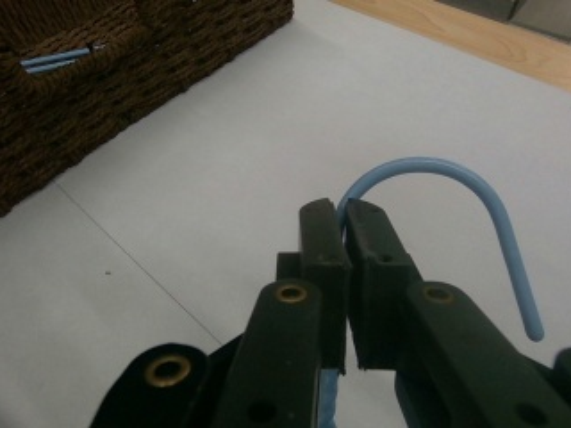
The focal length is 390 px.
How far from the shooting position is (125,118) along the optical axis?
0.29m

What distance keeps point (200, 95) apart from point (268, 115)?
61 millimetres

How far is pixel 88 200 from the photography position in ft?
0.85

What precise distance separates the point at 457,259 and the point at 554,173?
9.7 centimetres

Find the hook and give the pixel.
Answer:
[461,179]

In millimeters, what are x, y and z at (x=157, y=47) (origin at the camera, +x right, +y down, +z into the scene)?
(-91, -119, 280)

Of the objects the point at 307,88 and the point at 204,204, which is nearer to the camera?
the point at 204,204

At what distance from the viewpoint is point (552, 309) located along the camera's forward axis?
0.636ft

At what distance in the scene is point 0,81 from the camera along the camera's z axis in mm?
211

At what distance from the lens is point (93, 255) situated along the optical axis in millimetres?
234

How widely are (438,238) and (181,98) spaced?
0.22m

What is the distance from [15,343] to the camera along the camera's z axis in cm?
20.7

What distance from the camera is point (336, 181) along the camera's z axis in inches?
9.92

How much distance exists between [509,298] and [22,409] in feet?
0.81

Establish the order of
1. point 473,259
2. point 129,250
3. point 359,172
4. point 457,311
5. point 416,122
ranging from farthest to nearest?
point 416,122 > point 359,172 > point 129,250 > point 473,259 > point 457,311

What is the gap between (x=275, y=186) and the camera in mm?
253

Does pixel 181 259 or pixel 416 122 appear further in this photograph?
pixel 416 122

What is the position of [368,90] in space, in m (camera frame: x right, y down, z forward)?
(0.065, -0.097, 0.300)
